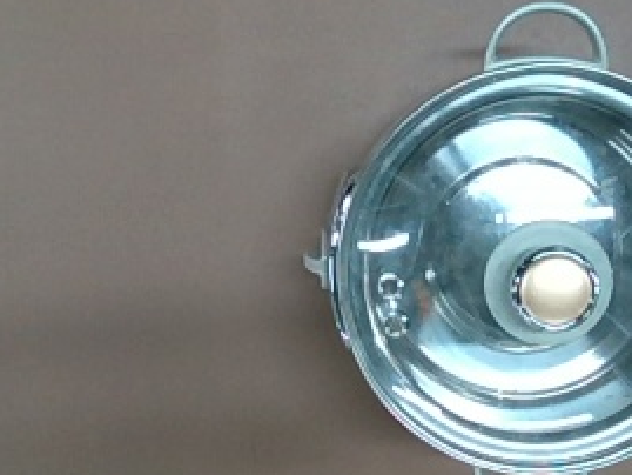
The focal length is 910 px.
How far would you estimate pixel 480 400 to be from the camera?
0.586 meters

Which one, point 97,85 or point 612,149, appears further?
point 97,85

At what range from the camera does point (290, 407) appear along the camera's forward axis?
0.675 meters

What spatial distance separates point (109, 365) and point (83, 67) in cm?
21.7

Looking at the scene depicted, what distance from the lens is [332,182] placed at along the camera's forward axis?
2.154 feet

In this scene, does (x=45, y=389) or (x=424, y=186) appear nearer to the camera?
(x=424, y=186)

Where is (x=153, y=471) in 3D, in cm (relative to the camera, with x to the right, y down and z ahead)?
(-12.2, 17.7, 69.1)

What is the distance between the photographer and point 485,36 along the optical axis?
2.083 feet

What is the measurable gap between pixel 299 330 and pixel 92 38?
254 millimetres

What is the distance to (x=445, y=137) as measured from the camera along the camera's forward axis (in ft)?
1.906

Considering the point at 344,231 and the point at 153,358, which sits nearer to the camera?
the point at 344,231

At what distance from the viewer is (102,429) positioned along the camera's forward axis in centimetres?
69.3

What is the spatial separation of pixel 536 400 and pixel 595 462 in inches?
2.65

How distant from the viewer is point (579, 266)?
471 millimetres

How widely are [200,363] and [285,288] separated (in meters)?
0.085

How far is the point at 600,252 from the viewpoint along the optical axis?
482 mm

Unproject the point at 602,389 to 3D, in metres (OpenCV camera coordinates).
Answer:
(0.185, 0.098, 0.570)

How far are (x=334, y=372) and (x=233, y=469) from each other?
10.7 centimetres

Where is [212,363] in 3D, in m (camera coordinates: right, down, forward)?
(-0.076, 0.094, 0.679)

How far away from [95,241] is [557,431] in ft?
1.169

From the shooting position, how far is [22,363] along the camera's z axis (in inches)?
27.38
